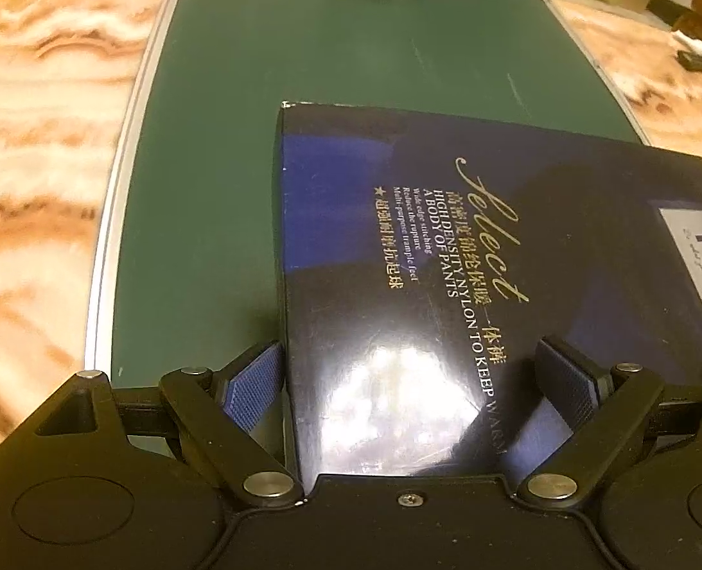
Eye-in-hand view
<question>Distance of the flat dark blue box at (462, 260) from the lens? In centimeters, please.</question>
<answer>15.5cm.</answer>
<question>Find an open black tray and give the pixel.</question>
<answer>Not in frame.</answer>
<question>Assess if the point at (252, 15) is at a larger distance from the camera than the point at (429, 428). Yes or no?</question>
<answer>Yes.</answer>
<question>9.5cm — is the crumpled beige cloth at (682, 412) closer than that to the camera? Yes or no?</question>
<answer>No crumpled beige cloth visible.</answer>
